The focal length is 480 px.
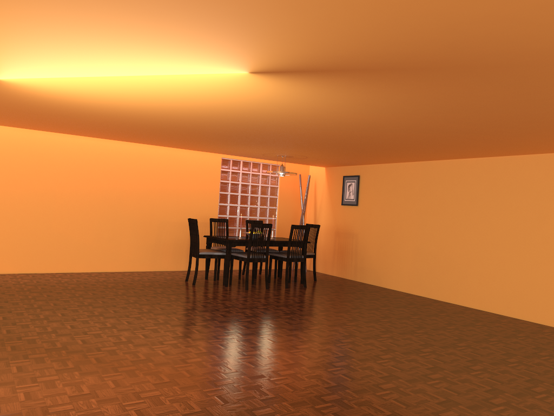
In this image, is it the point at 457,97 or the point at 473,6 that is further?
the point at 457,97

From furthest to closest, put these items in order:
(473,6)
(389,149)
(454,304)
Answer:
(454,304)
(389,149)
(473,6)

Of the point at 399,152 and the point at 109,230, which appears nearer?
the point at 399,152

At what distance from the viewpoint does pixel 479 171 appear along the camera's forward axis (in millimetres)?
5480

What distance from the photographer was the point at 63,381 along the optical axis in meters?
2.54

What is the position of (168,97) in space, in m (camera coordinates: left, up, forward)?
(0.76, 0.78, 3.36)

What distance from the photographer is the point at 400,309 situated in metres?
5.10

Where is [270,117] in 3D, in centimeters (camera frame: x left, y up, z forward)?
(5, 73, 388)

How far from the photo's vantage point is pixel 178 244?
22.8ft

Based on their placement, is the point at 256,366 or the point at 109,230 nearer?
the point at 256,366

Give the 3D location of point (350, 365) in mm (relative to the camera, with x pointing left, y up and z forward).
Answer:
(-475, -1019, 3110)

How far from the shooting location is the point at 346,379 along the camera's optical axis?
2840mm

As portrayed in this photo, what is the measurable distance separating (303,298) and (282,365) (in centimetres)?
237

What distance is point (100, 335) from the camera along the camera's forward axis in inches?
135

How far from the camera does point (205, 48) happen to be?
7.44 ft

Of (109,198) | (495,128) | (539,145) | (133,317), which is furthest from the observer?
(109,198)

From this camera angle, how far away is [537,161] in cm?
493

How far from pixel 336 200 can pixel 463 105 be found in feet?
14.9

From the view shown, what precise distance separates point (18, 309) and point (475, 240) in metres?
4.69

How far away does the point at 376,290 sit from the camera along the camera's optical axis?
6342 millimetres

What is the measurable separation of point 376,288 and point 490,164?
2197mm

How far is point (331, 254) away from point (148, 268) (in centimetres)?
280

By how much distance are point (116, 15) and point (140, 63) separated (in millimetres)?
645
